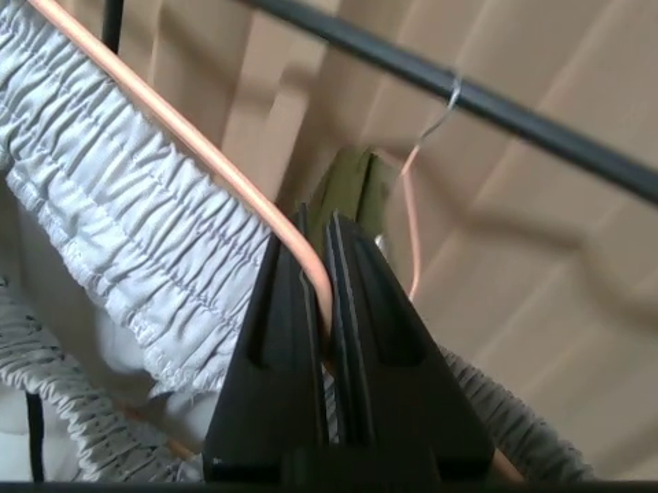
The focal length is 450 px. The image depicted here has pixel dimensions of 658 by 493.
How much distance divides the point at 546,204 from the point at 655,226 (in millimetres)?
112

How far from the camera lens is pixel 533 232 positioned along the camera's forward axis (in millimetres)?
587

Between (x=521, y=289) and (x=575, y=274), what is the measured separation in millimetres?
67

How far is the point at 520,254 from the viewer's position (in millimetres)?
608

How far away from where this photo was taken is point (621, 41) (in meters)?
0.453

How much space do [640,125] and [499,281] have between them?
244 mm

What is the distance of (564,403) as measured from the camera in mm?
695

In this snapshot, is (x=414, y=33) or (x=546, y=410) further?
(x=546, y=410)

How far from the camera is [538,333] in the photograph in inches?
25.49

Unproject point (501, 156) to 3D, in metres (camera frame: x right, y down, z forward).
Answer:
(0.202, -0.106, 0.543)

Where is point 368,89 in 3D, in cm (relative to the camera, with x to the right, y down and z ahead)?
(4.7, -19.2, 54.8)

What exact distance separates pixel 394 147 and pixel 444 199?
0.311ft

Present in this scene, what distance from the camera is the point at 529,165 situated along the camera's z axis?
543 millimetres

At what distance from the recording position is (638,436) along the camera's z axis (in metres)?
0.688

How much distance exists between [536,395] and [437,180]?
14.64 inches

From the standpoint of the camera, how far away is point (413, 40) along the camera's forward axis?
1.693 ft

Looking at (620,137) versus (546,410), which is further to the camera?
(546,410)

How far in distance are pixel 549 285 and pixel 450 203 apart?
0.564ft

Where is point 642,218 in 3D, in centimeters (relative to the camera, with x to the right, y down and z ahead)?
(35.2, -3.2, 53.1)

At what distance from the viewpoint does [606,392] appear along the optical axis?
26.03 inches
